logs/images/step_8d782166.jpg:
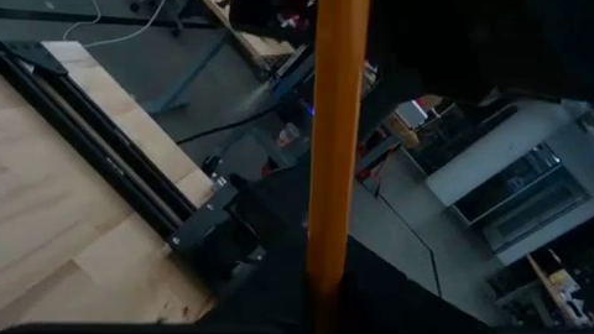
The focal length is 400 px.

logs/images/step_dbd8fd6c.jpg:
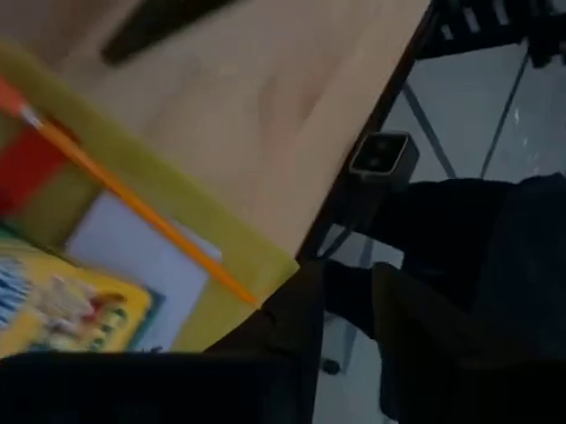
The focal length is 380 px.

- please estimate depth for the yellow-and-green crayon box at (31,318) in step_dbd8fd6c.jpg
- About 16.1 centimetres.
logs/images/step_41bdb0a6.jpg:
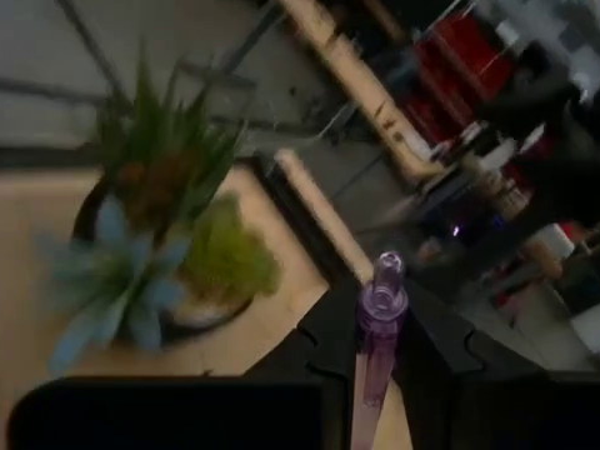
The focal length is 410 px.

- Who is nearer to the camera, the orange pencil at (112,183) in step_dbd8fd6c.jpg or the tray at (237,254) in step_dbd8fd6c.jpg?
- the orange pencil
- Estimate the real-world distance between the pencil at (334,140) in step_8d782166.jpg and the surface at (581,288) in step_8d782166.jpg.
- Approximately 497.5 centimetres.
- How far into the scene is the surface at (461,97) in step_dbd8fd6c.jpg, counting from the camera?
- The depth is 204.4 centimetres.
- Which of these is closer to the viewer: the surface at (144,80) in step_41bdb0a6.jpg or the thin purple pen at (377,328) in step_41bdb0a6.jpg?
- The nearer one is the thin purple pen at (377,328) in step_41bdb0a6.jpg.
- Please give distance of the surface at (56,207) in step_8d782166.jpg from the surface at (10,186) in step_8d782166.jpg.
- 4.5 centimetres or so.
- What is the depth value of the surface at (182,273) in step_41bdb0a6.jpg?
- Maybe 19.1 centimetres.
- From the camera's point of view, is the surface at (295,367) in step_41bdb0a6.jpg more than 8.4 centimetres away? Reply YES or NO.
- NO.
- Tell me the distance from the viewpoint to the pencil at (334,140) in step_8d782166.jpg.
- The camera is 6.8 centimetres from the pencil at (334,140) in step_8d782166.jpg.
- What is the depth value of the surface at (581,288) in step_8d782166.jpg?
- I'd estimate 399.4 centimetres.
